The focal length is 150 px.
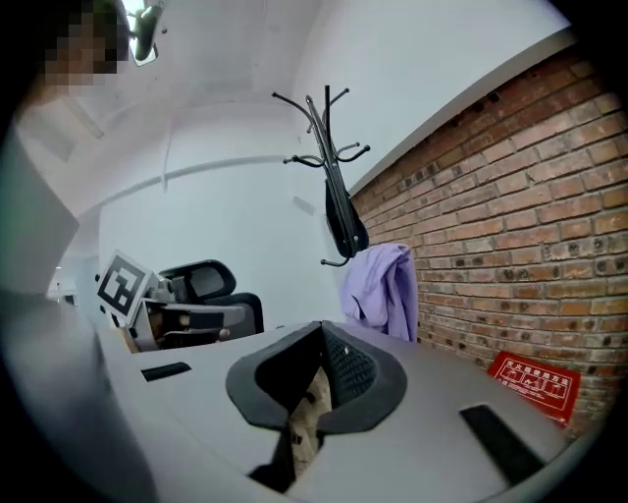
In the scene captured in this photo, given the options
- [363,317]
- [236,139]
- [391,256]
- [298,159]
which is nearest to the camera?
[391,256]

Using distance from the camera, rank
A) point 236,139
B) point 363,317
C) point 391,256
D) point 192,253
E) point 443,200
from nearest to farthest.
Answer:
point 391,256 → point 363,317 → point 443,200 → point 192,253 → point 236,139

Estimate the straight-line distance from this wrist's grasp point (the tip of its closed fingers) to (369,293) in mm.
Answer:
163

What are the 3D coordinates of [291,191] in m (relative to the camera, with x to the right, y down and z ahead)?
(-0.256, -0.561, 1.312)

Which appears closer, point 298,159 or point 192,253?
point 298,159

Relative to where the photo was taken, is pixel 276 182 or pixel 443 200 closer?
pixel 443 200

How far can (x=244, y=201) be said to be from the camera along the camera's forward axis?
3.901 feet

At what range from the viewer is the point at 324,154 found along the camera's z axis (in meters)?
0.445

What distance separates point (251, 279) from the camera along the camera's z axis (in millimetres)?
1133

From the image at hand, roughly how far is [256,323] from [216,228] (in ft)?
3.118

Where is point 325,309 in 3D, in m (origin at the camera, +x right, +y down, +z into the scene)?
(0.051, 0.516, 1.249)

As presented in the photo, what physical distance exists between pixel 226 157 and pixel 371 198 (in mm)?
1374

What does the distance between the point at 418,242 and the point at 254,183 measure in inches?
53.37

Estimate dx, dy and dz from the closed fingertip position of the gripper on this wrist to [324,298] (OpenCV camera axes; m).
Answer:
(0.050, 0.360, 1.161)

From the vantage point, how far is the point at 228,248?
1110mm

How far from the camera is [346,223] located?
0.445 meters

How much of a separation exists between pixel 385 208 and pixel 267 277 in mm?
1005

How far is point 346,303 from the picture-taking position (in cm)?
32.2

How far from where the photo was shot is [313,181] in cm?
126.2

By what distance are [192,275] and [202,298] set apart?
4.08 inches

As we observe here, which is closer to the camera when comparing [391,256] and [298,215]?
[391,256]

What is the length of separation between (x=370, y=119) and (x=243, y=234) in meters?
1.171

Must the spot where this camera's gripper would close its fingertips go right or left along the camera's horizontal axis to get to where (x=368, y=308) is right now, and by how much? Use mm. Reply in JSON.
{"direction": "right", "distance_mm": 92}

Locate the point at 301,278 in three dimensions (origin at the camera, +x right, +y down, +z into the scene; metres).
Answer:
(-0.151, 0.234, 1.248)

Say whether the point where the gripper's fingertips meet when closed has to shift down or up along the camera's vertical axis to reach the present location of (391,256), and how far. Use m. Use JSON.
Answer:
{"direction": "up", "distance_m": 0.043}

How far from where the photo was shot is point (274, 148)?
1.296m

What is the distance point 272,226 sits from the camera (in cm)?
123.9
